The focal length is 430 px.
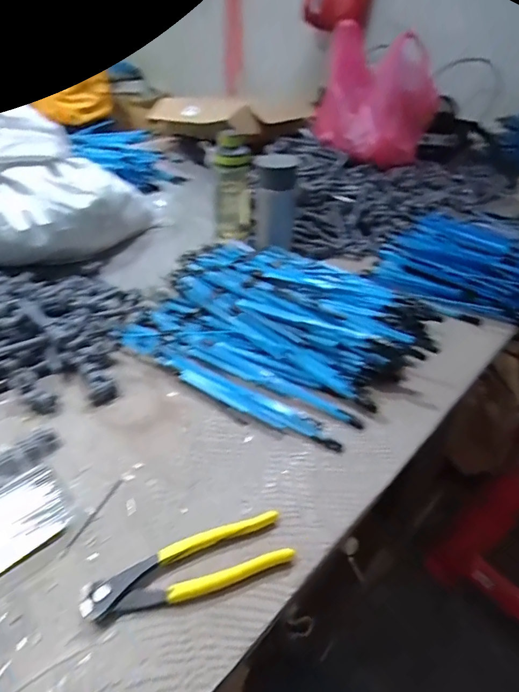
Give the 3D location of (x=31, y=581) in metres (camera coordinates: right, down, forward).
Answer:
(-0.185, 0.191, 0.350)

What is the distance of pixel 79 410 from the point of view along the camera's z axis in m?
0.50

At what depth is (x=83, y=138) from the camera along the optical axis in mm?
1021

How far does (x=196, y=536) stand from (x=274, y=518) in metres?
0.07

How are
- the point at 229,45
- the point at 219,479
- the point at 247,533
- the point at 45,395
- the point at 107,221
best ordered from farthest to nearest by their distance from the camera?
the point at 229,45, the point at 107,221, the point at 45,395, the point at 219,479, the point at 247,533

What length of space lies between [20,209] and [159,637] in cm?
58.4

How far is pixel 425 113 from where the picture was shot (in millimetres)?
853

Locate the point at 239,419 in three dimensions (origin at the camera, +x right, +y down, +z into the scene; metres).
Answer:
(-0.023, 0.083, 0.490)

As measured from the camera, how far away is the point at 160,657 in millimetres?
316

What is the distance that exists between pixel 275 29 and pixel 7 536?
1823 millimetres

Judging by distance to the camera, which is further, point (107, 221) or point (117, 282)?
point (117, 282)

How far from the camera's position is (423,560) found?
3.749ft

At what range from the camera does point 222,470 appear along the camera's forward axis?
1.450 ft

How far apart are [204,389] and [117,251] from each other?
0.45 m

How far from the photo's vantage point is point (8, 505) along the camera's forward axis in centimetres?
40.6

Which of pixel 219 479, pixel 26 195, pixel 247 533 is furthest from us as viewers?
pixel 26 195

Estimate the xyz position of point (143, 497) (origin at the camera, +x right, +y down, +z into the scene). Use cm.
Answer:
(-11.2, 14.6, 41.4)

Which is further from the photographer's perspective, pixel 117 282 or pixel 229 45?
pixel 229 45

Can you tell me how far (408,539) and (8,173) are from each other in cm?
122.9

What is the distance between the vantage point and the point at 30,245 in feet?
2.08

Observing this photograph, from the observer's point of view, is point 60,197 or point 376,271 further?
point 376,271

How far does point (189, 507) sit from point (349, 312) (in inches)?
11.88

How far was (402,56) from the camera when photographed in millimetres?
864
